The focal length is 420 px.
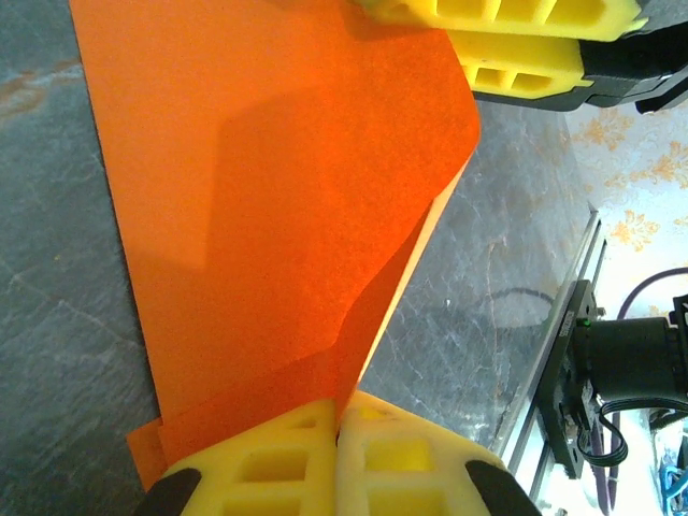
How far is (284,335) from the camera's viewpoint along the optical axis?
0.111 m

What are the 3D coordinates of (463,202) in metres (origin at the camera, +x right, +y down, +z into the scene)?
(0.068, -0.031, 0.231)

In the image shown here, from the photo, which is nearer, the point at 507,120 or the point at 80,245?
the point at 80,245

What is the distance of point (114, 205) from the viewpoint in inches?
3.48

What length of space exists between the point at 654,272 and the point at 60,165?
2.266ft

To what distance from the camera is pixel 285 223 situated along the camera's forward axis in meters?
0.114

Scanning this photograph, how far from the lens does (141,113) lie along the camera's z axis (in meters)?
0.094

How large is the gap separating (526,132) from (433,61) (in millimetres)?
289

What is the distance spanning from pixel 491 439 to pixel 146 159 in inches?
7.88

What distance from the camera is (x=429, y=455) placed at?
6.8 centimetres

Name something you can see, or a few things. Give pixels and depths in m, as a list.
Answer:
- sheet (269, 194): 0.112 m

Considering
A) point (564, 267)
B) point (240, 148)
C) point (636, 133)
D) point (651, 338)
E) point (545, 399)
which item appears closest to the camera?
point (240, 148)

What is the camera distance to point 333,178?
119 mm

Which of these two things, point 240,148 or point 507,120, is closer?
point 240,148

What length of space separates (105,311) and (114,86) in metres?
0.049

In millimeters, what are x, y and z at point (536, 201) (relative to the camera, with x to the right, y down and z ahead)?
(164, -48, 348)

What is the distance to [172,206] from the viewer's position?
9.5 cm

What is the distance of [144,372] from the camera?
0.088 metres
